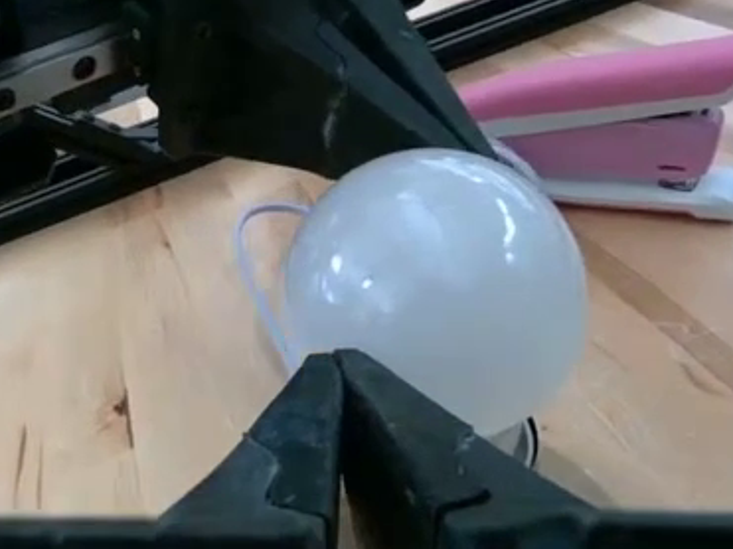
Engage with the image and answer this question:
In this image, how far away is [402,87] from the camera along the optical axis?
0.151 metres

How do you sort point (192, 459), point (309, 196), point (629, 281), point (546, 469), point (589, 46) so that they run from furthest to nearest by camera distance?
point (589, 46) → point (309, 196) → point (629, 281) → point (192, 459) → point (546, 469)

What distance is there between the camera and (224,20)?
0.144m

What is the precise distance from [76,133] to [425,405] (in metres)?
0.384

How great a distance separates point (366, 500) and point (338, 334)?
0.148 ft

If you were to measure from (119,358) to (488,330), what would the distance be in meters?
0.227

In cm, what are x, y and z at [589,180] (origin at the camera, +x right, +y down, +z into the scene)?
(10.1, -4.3, 31.3)

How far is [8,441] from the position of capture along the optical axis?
27.2 centimetres

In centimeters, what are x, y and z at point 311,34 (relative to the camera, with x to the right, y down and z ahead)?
(-1.3, -5.4, 14.4)

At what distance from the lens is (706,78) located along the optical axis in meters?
0.264

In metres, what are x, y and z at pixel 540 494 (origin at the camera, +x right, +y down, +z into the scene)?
(0.016, 0.021, 0.064)

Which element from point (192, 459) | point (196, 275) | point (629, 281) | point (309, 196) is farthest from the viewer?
point (309, 196)

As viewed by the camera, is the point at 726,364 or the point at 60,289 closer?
the point at 726,364

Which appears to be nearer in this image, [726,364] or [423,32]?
[726,364]

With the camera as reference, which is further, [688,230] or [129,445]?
[688,230]

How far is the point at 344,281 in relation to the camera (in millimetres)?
131

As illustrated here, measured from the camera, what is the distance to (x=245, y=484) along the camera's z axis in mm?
62

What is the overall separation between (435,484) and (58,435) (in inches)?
9.99

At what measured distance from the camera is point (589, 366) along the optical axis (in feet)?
0.828

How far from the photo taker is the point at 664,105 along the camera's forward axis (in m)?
0.273

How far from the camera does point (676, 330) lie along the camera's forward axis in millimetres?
257

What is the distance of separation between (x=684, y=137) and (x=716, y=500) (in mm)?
152
